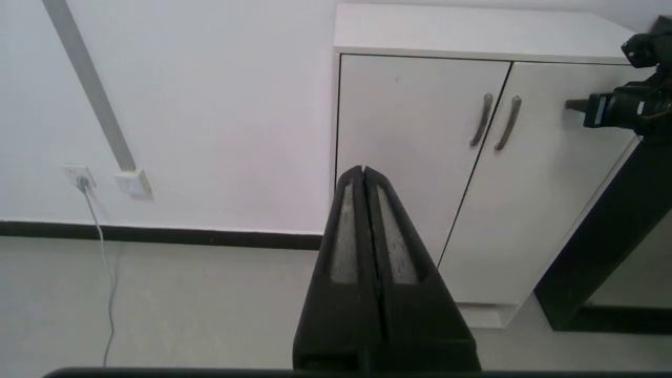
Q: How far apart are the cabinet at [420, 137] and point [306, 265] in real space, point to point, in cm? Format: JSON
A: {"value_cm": 62.0}
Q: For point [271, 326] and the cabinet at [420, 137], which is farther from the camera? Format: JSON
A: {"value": "point [271, 326]"}
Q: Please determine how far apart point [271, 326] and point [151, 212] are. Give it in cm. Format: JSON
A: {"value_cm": 46.7}
